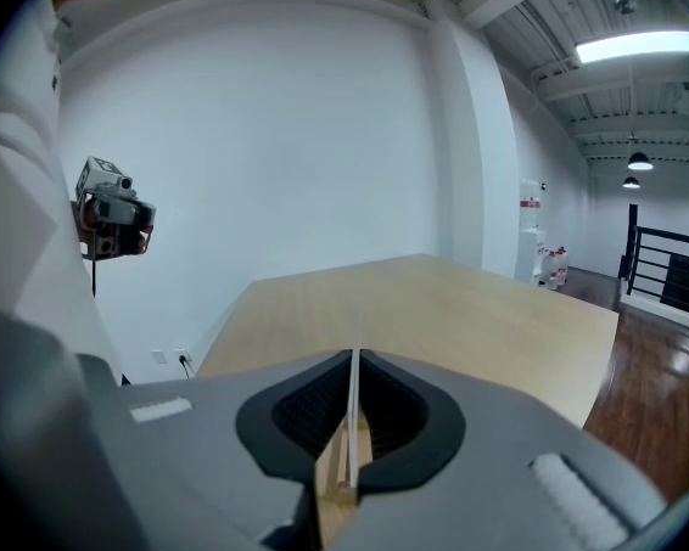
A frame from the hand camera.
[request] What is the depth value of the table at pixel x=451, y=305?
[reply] approximately 46.8 cm
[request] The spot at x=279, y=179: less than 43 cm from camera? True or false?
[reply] false
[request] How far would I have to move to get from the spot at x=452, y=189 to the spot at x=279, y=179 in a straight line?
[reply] approximately 110.8 cm
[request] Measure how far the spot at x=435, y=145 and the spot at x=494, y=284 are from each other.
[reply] approximately 98.1 cm
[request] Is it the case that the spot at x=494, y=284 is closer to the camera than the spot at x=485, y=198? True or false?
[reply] true
